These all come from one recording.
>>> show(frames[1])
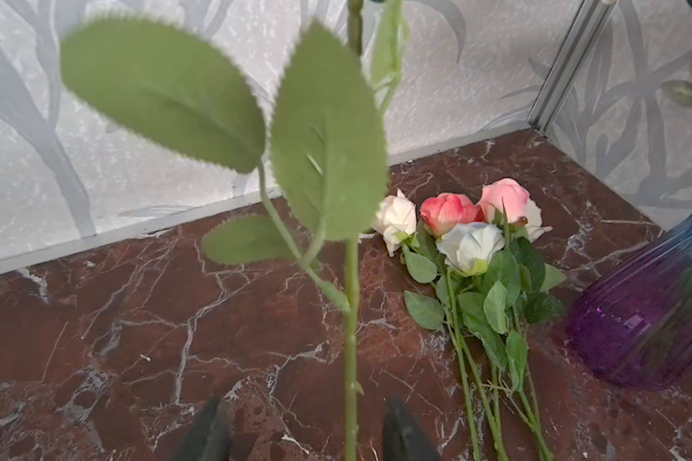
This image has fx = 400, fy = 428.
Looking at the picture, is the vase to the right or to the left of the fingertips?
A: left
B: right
B: right
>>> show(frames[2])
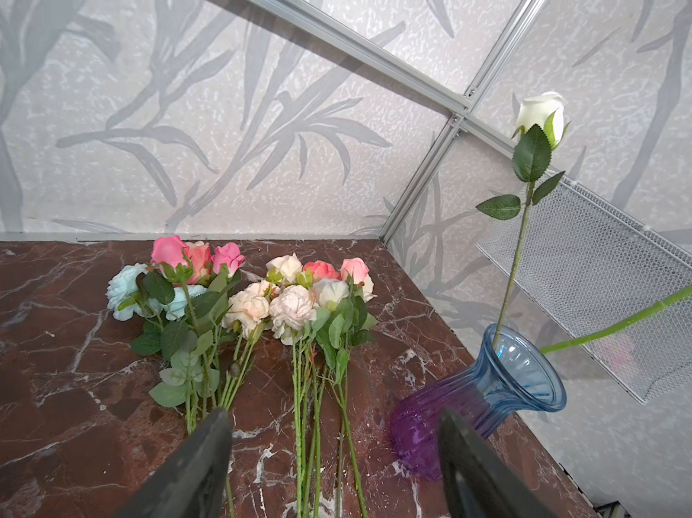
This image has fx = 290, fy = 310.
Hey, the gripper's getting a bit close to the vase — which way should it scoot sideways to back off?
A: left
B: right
A: left
